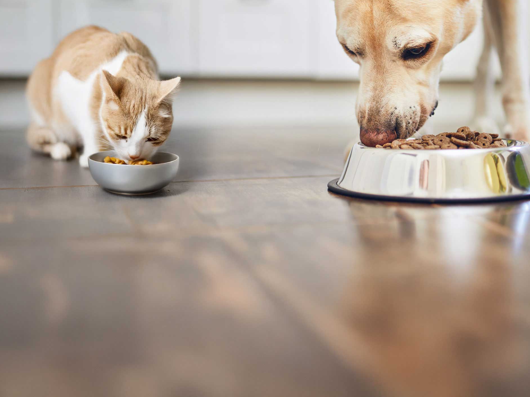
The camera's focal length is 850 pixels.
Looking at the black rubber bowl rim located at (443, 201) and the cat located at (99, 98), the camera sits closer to the black rubber bowl rim.
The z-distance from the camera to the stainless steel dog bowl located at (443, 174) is one hundred one centimetres.
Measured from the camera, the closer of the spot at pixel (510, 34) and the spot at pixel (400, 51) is the spot at pixel (400, 51).
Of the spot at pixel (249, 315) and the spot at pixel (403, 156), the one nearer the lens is the spot at pixel (249, 315).
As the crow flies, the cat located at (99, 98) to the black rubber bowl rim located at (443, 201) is fifty centimetres.
